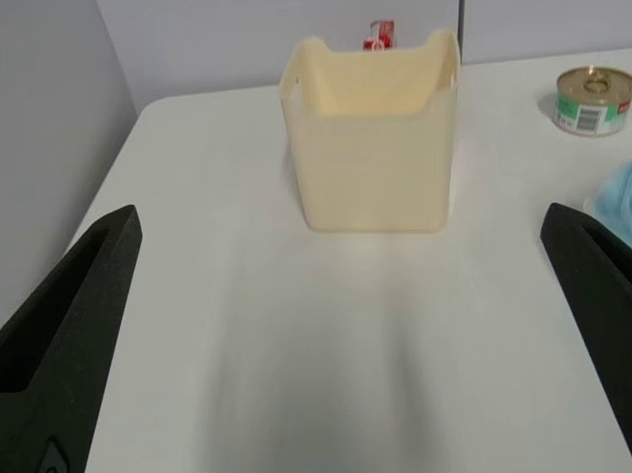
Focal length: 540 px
I'd like the distance from the camera to the bin at <368, 100>.
A: 93.8 cm
B: 19.5 cm
C: 8.9 cm
D: 42.7 cm

D

How wide must the gripper open to fit around the bin at <368, 100>?
A: 5.1 cm
B: 10.8 cm

B

